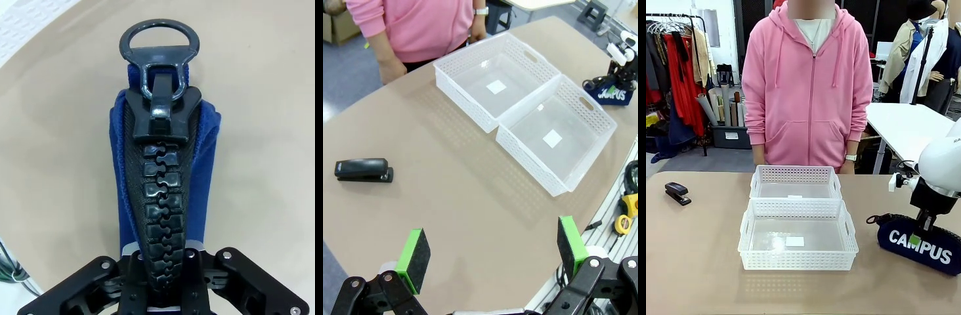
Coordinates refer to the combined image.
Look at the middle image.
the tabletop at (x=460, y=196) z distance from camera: 481 millimetres.
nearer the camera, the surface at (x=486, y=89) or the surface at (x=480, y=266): The surface at (x=480, y=266).
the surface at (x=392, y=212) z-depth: 435 millimetres.
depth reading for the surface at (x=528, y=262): 446 millimetres.
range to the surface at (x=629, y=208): 670 millimetres.
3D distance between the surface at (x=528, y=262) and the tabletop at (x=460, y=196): 196 millimetres.
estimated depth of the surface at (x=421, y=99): 570 millimetres.
